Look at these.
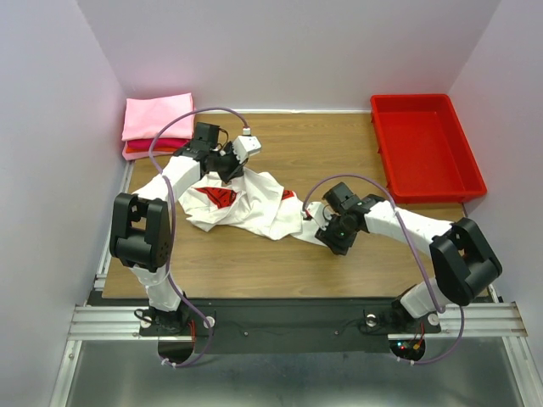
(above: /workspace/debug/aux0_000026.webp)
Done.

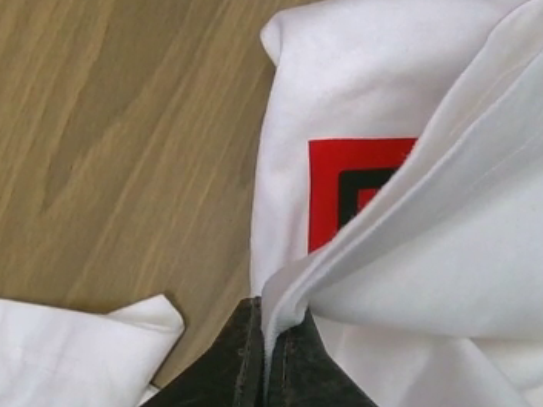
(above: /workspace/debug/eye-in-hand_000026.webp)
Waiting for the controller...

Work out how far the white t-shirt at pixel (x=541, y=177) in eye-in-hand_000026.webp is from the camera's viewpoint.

About 0.172 m.

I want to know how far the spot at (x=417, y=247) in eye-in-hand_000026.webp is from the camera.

About 0.160 m.

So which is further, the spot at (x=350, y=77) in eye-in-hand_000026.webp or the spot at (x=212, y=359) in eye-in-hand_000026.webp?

The spot at (x=350, y=77) in eye-in-hand_000026.webp.

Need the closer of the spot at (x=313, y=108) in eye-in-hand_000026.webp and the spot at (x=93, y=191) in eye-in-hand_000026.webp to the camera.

The spot at (x=313, y=108) in eye-in-hand_000026.webp.

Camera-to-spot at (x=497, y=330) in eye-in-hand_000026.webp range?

About 0.179 m.

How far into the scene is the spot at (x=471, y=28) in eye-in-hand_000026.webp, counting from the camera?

About 0.196 m.

